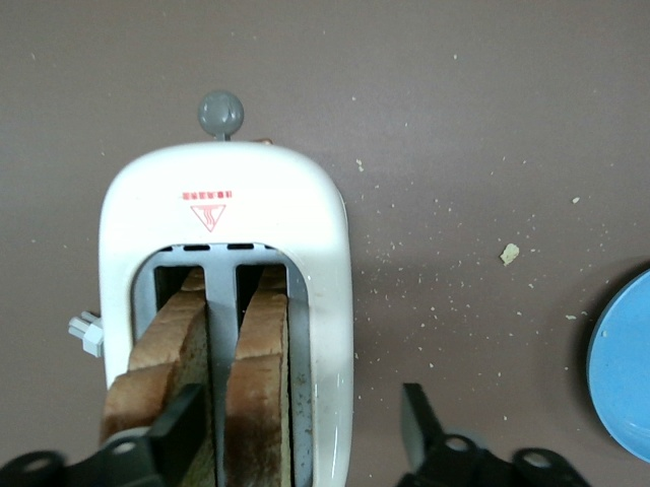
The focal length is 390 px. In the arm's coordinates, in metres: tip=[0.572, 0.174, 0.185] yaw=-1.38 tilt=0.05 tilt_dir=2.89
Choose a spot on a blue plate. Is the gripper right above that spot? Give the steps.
Blue plate: pixel (620, 347)
Spot straight below the gripper: (309, 363)
Gap right in the image ≈ 0.272 m
Gap up in the image ≈ -0.060 m, after correcting for the viewing angle (in raw pixels, the point is above the landing spot)
Image right, in the arm's axes = (cos(yaw), sin(yaw)) = (cos(-1.38), sin(-1.38)) = (0.190, -0.982)
Image up, in the arm's axes = (-sin(yaw), cos(yaw)) = (0.982, 0.190)
Move = gap right × image right + gap up × image up = 0.272 × (0.190, -0.982) + (-0.060) × (0.982, 0.190) = (-0.007, -0.279) m
Goal = tip + move = (0.572, 0.174) + (-0.007, -0.279) = (0.565, -0.105) m
Length of the move = √((-0.007)² + (-0.279)²) = 0.279 m
Lined up (within 0.02 m)? 0.279 ≥ 0.02, so no
